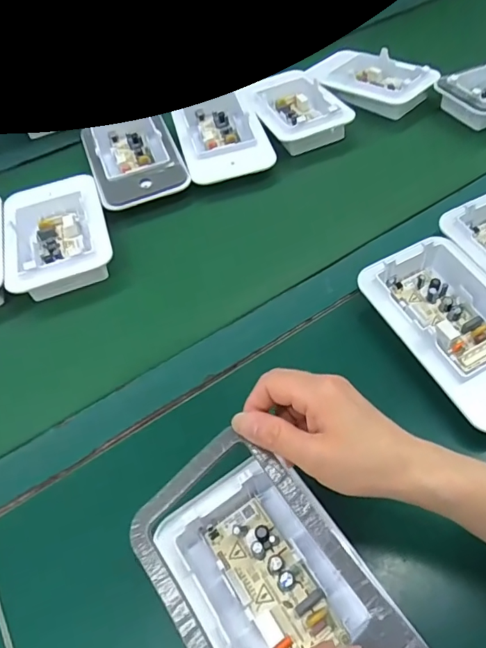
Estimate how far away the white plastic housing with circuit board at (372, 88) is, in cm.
65.8
